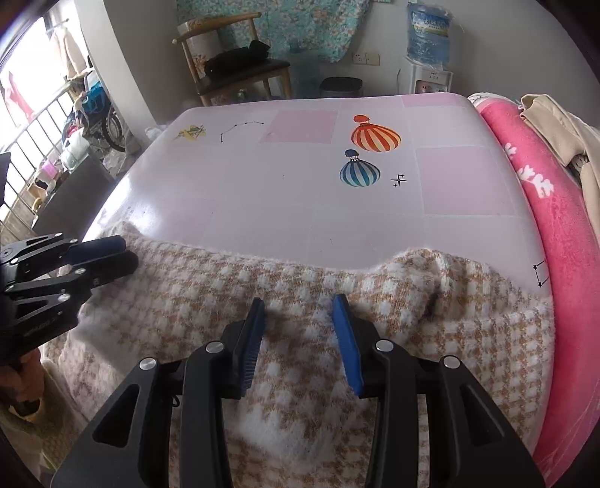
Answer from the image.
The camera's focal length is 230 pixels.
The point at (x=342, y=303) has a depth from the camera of 109 millimetres.
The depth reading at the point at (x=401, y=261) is 124 millimetres.
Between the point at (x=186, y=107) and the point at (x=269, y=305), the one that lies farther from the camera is the point at (x=186, y=107).
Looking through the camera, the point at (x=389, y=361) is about 67 millimetres away.
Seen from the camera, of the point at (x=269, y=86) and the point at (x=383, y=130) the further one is the point at (x=269, y=86).
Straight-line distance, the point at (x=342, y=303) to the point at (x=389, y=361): 44 millimetres.
